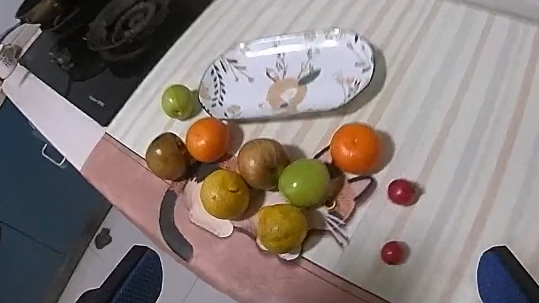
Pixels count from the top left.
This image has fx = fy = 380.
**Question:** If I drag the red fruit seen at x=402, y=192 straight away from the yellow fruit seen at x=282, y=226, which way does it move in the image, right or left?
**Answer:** right

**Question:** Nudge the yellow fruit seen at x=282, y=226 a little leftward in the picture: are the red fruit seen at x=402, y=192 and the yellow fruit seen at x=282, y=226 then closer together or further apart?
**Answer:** further apart

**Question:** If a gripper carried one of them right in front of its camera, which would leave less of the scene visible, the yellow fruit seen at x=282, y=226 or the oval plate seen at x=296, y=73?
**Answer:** the oval plate

